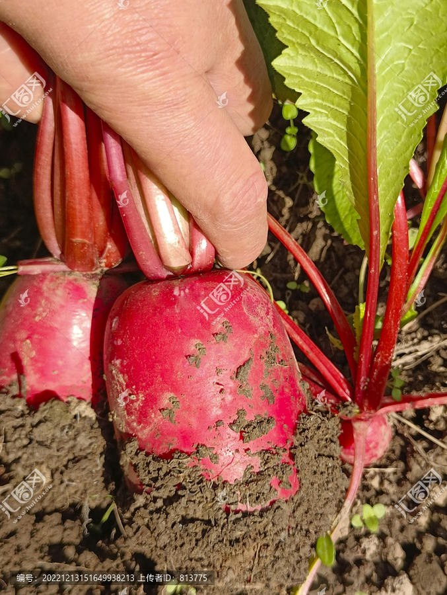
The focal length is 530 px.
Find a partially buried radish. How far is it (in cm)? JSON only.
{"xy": [205, 381], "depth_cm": 14.4}
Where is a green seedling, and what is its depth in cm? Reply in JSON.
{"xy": [290, 129], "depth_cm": 18.9}
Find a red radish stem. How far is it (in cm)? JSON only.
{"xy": [374, 234], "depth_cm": 14.7}
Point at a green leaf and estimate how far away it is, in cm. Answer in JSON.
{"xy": [334, 193], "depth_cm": 17.3}
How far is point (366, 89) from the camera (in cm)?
13.5
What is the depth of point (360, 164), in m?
0.145
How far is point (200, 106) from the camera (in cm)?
12.5
